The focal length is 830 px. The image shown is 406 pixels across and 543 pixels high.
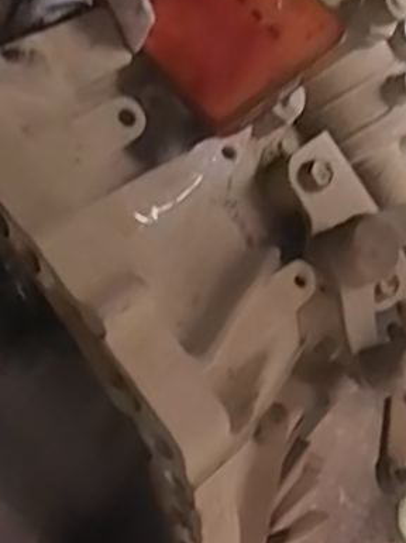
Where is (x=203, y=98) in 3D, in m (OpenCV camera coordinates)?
(0.000, -0.075, 0.361)

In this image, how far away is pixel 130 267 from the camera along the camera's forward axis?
29.7 centimetres

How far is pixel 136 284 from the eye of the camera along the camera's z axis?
0.29 metres

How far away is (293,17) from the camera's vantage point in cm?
36.9

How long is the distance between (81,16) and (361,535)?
3.729ft

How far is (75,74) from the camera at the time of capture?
1.163 ft

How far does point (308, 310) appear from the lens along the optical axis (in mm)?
424

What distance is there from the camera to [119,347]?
0.29 metres

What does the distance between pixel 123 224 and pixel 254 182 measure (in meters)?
0.11

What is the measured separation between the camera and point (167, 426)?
29.1 cm

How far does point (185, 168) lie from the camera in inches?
13.87

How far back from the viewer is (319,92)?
0.42m

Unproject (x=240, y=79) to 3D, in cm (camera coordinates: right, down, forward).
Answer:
(1.6, -8.3, 36.3)

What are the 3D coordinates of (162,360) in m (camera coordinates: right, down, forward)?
(-0.014, 0.032, 0.294)

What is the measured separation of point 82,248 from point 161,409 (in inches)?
2.47
